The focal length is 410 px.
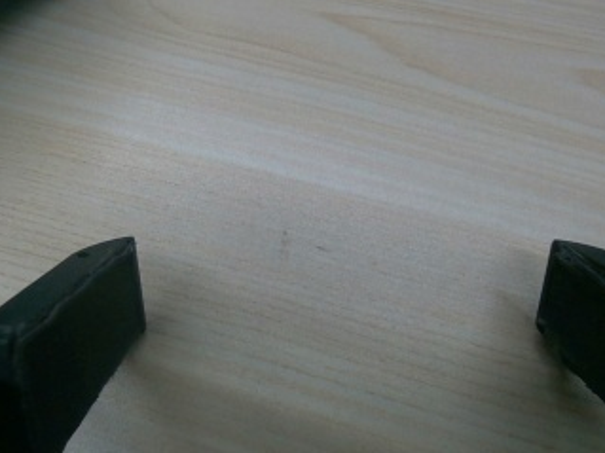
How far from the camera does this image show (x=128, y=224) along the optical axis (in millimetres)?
111

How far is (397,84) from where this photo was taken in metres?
0.133

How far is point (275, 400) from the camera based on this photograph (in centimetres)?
9.1

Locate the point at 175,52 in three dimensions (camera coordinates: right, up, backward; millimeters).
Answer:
(-43, 59, -140)

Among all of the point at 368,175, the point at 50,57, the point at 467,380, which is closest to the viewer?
the point at 467,380

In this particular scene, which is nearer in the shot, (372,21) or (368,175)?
(368,175)

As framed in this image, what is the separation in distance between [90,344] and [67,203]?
2.43 inches

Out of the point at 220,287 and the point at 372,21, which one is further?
the point at 372,21

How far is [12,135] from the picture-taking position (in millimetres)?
124

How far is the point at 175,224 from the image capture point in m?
0.111

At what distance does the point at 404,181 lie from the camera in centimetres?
11.7

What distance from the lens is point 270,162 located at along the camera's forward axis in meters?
0.120

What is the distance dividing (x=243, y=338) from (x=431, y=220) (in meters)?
0.058

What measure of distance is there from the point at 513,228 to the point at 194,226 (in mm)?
85

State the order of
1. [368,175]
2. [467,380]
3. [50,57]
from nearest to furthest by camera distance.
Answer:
[467,380]
[368,175]
[50,57]

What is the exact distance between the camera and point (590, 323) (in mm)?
72

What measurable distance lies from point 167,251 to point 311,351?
0.148 ft

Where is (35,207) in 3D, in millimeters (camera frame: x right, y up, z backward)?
(-74, 5, -113)

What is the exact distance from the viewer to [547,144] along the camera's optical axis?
122 mm

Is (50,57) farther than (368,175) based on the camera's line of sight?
Yes

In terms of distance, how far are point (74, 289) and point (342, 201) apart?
70mm

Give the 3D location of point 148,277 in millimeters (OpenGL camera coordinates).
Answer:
(-39, -13, -104)

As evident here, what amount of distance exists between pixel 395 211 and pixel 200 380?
6.5 centimetres
